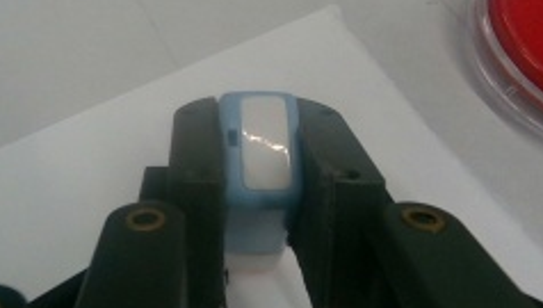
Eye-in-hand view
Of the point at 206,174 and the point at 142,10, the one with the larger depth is the point at 142,10.
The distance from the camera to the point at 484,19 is 15.8 cm.
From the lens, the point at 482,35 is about 15.8 cm away.
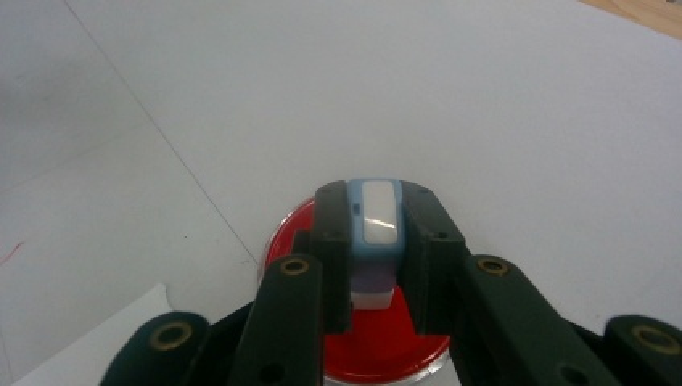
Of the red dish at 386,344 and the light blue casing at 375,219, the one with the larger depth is the red dish.
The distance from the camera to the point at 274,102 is 20.4 cm.
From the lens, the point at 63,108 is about 20.6 cm away.
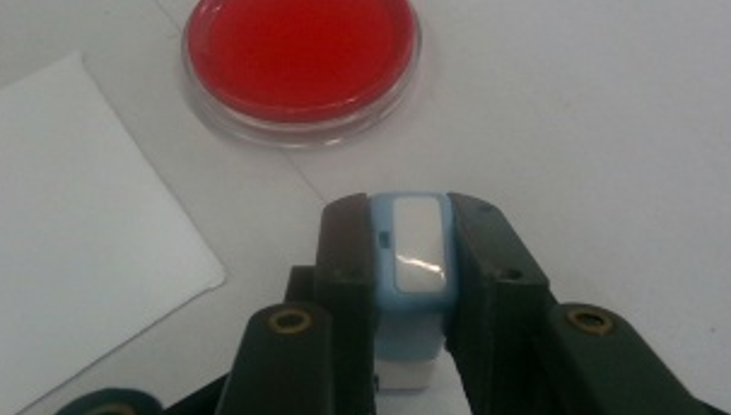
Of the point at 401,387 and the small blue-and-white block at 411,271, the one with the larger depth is the point at 401,387.
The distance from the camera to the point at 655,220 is 15.8 cm.
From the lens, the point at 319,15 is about 18.1 cm away.
